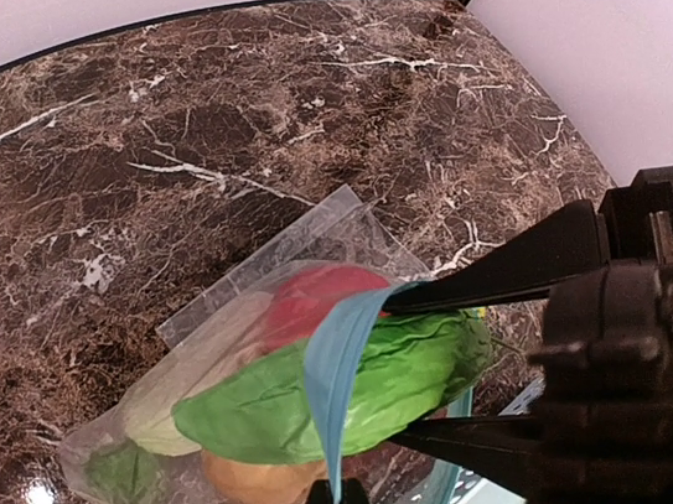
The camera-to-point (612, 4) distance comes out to 51.9 centimetres.
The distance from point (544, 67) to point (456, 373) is 73.9 centimetres.
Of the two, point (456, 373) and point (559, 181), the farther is point (559, 181).
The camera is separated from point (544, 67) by 66.9 centimetres.
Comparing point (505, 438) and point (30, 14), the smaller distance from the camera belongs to point (505, 438).
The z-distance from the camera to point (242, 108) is 36.8 centimetres.
